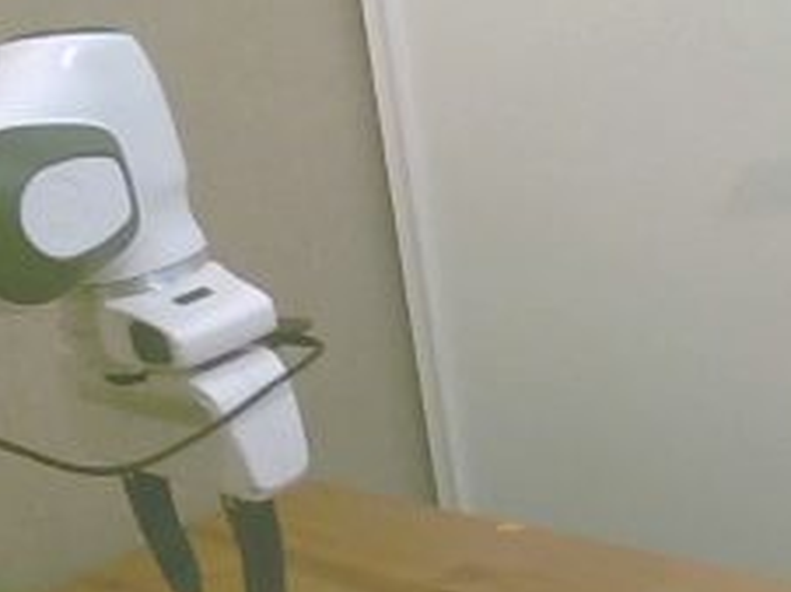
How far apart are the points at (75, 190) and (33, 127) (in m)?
0.036
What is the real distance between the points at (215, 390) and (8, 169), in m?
0.151
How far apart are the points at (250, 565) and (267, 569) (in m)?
0.014
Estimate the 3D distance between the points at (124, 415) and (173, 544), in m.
0.096
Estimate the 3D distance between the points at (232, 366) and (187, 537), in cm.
18.3
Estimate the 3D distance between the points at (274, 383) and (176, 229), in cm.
10.1
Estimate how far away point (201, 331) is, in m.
0.711
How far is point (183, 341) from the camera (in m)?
0.705
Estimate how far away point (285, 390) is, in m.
0.736
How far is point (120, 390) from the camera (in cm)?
80.4
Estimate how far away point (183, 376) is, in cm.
72.2
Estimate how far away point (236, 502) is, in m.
0.763
